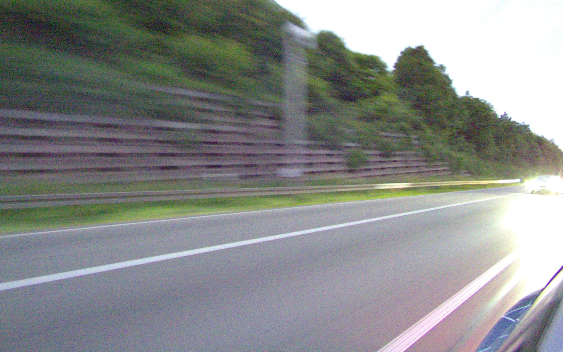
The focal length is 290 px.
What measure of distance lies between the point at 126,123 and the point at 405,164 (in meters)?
25.0

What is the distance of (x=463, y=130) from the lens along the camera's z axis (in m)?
62.0

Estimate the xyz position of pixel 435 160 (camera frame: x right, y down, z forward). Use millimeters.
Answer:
(17802, -1280, 32867)

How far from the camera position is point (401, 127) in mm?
29648

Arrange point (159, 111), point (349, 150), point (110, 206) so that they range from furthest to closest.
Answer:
point (349, 150)
point (159, 111)
point (110, 206)

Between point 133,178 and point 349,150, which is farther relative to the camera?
point 349,150

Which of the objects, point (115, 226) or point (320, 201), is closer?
point (115, 226)

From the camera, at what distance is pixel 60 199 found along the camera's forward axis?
25.8 feet

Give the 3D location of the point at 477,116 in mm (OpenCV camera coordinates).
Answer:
(41976, -11389, 61226)

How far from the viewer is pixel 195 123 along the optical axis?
14.8 metres

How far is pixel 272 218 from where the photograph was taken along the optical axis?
9134 mm

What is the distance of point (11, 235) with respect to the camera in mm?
6416

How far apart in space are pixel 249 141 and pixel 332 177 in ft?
20.9

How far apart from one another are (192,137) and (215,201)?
15.0 ft

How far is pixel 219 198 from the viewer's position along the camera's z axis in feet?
36.7

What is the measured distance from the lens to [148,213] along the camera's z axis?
8991 millimetres

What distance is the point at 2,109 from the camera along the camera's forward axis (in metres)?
10.1

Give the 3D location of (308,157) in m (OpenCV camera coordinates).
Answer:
(2.08, -1.02, 19.89)

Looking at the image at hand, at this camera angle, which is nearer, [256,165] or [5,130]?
[5,130]

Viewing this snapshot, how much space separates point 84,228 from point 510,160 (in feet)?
312

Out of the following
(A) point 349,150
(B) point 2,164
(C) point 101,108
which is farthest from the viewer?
(A) point 349,150

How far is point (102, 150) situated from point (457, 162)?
39.5 meters

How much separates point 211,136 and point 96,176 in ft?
18.3
